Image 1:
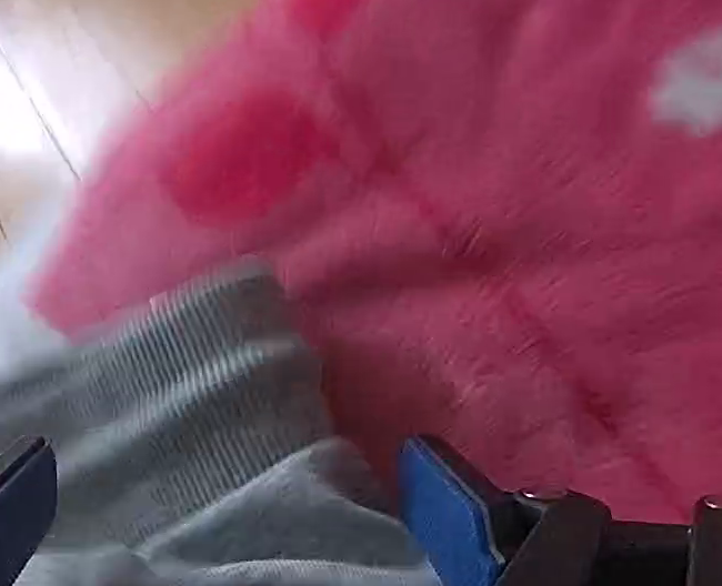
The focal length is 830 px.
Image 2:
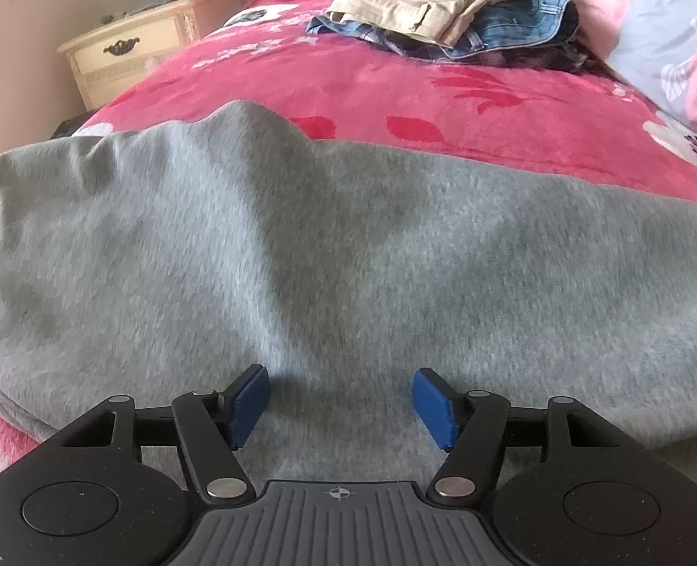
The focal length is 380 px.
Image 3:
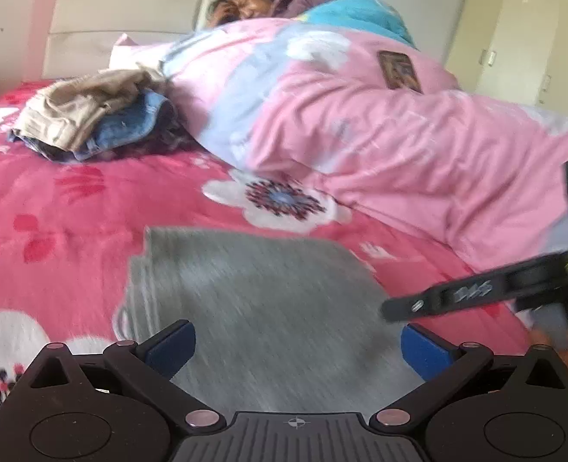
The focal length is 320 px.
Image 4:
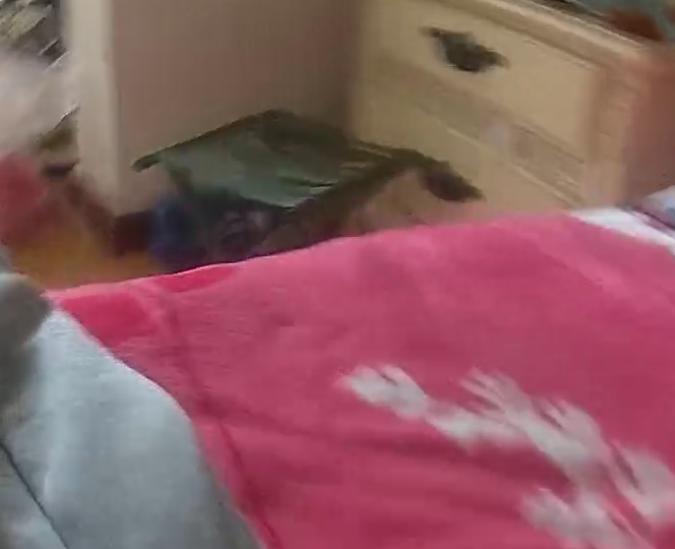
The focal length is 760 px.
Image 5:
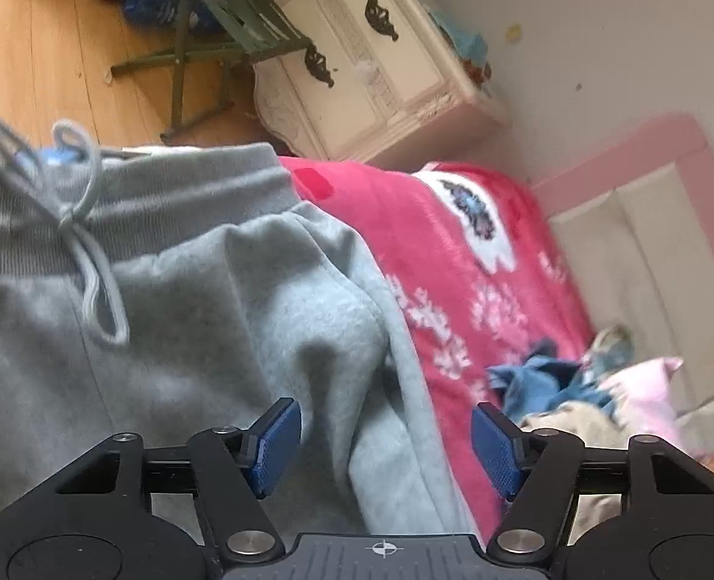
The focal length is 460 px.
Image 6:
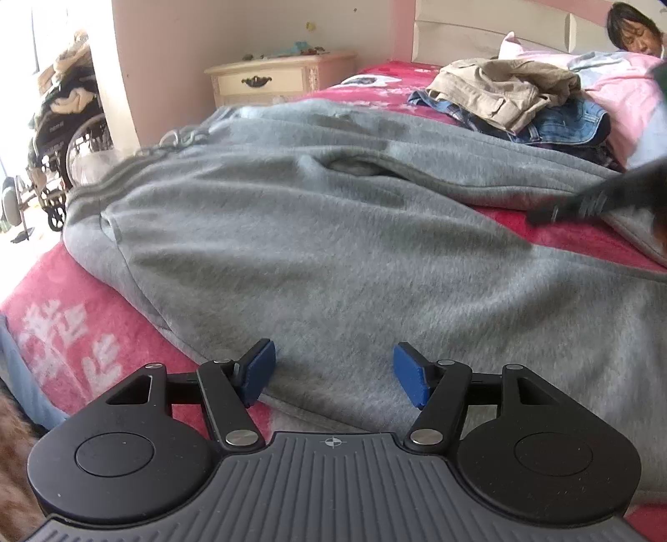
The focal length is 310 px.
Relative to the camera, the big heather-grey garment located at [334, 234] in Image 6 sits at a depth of 23.0 centimetres.
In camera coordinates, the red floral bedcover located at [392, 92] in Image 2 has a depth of 34.1 centimetres.
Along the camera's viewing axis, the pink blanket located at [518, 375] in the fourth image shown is 30.2 centimetres out.
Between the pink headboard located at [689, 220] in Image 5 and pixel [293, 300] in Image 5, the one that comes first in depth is pixel [293, 300] in Image 5.
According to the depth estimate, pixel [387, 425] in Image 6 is 13.1 centimetres from the camera.
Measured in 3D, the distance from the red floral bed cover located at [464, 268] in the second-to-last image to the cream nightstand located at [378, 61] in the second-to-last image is 57.5 centimetres.
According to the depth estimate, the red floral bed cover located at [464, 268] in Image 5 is 54.5 centimetres from the camera.
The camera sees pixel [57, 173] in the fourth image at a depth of 140.7 centimetres.
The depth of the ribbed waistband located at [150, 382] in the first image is 13.7 centimetres.
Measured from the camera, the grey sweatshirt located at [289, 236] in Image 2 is 18.3 centimetres away.
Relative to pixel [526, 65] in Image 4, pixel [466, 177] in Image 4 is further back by 13.7 centimetres.
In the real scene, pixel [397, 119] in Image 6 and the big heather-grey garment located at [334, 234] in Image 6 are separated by 27.1 centimetres, point to point.
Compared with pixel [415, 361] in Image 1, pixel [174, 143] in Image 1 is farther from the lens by 4.0 centimetres.
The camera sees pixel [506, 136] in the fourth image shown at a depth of 90.0 centimetres.
